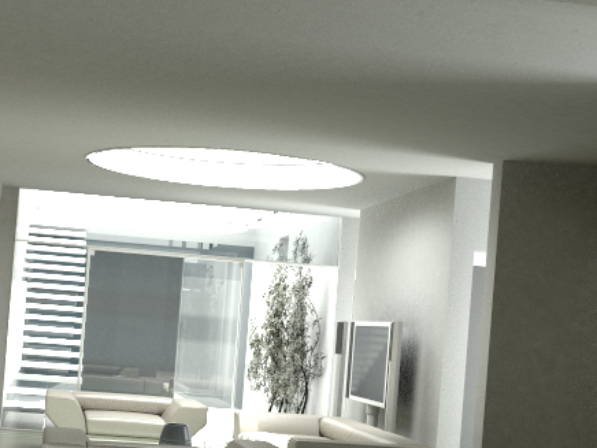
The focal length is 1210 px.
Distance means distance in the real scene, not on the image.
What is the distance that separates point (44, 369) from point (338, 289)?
3492 mm

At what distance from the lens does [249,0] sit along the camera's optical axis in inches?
210

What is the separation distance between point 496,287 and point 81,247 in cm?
585

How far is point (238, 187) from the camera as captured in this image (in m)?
12.0

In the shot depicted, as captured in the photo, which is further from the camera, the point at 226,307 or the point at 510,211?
the point at 226,307

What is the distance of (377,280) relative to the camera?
1241 centimetres

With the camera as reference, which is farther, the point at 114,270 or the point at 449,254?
the point at 114,270

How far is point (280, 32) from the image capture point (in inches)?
230

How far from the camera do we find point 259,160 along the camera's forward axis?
1200cm

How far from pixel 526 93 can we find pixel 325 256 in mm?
7356

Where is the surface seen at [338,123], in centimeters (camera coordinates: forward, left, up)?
(819, -26, 66)

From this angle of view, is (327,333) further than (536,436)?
Yes

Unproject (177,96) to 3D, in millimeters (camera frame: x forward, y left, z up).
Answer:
(7590, 756, 789)

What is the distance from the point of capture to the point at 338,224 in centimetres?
1416

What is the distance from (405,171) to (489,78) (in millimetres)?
3666

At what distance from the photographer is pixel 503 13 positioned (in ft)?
17.4

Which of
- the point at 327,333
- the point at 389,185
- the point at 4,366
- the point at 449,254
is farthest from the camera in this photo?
the point at 327,333

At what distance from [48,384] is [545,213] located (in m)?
6.42

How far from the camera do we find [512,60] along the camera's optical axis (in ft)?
20.2

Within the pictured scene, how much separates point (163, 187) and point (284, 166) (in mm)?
1362

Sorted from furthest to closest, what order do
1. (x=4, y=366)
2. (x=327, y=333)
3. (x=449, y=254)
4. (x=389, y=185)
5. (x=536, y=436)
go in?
(x=327, y=333)
(x=4, y=366)
(x=389, y=185)
(x=449, y=254)
(x=536, y=436)

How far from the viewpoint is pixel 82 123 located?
349 inches

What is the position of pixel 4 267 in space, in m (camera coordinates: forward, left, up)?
(13.35, 3.28, -0.48)
